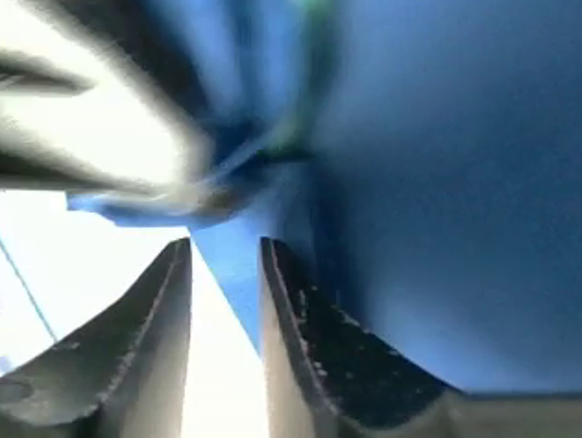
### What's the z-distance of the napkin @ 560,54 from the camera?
10.0 centimetres

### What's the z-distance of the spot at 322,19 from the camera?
12.1 centimetres

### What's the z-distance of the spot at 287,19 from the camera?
12.1 centimetres

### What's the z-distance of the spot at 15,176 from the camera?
14.5 centimetres

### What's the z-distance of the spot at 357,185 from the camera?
13.4 centimetres

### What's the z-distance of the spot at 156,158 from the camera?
14.3 centimetres

